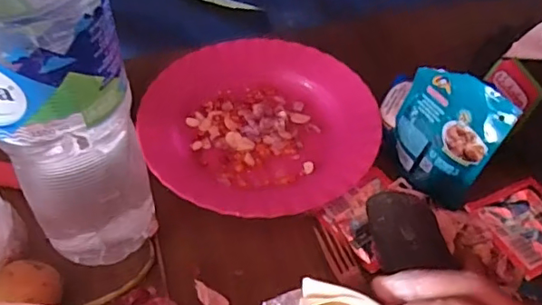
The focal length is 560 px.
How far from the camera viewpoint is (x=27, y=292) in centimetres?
38.4

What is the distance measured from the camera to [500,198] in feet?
1.606

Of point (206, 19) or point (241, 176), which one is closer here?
point (241, 176)

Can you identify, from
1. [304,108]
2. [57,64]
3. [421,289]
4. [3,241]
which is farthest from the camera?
[304,108]

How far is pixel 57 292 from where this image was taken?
1.315 feet

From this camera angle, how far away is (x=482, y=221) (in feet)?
1.563

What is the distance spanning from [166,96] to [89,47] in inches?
9.79

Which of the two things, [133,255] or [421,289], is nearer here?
[421,289]

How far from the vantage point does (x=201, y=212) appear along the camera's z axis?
0.447 metres

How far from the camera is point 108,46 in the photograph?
0.313 meters

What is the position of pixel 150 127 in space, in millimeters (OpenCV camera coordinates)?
(-112, -23, 516)

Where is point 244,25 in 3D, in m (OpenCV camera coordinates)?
(-0.044, -0.207, 0.913)

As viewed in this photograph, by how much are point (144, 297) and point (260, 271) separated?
0.299ft

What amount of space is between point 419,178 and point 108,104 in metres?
0.277

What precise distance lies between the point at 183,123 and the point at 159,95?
3.6 cm

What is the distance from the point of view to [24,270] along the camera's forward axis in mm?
398

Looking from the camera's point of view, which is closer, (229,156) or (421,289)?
(421,289)

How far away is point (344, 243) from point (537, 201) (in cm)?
18.0

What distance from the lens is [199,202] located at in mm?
451

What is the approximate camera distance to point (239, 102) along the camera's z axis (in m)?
0.561

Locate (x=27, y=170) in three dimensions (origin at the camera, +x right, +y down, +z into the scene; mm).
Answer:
(-158, 12, 363)

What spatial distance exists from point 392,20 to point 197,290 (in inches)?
16.59

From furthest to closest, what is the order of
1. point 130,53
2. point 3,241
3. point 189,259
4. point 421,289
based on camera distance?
1. point 130,53
2. point 189,259
3. point 3,241
4. point 421,289
